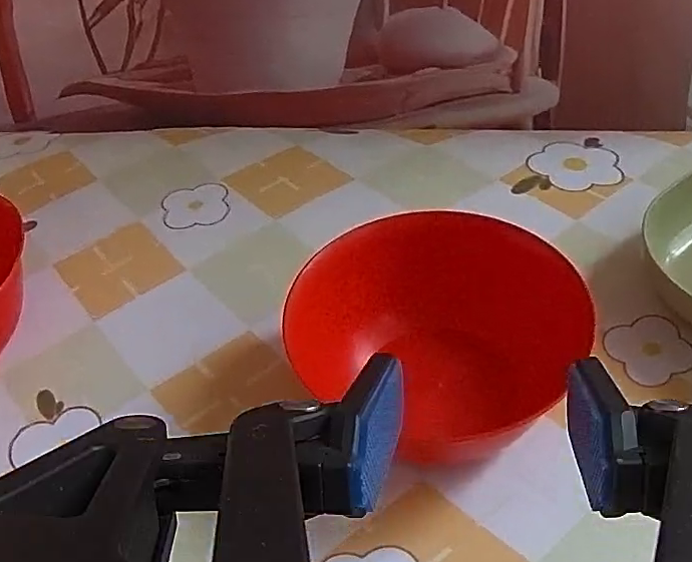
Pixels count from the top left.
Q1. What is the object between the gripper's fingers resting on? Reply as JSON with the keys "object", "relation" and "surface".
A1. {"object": "red bowl", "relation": "on", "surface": "patterned tablecloth"}

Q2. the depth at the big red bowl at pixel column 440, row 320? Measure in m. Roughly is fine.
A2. 0.33 meters

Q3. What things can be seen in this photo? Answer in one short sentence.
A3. Two red bowls, one of them cut off at the left edge, part of a green dish, a patterned tablecloth and a black gripper with blue pads are in view.

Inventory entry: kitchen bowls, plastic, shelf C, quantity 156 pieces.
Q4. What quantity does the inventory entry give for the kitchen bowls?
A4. 156 pieces

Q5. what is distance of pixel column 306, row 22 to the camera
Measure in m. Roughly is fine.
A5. 0.51 meters

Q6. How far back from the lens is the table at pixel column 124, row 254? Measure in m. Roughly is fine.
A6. 0.40 meters

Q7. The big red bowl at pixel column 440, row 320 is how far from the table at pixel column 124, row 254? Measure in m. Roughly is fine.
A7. 0.18 meters

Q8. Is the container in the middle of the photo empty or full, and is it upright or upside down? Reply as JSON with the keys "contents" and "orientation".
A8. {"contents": "empty", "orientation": "upright"}

